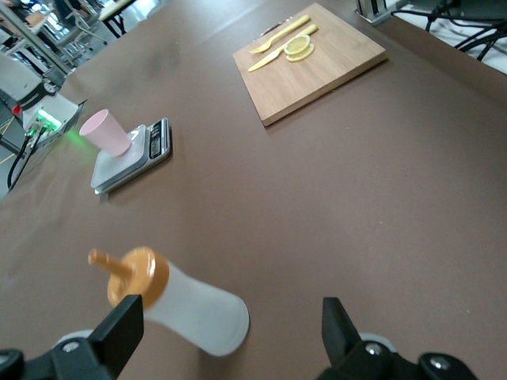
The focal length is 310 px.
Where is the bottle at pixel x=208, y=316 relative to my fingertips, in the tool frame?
3.5 centimetres to the left, 8.3 centimetres down, 13.8 centimetres forward

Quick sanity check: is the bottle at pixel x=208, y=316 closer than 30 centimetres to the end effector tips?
yes

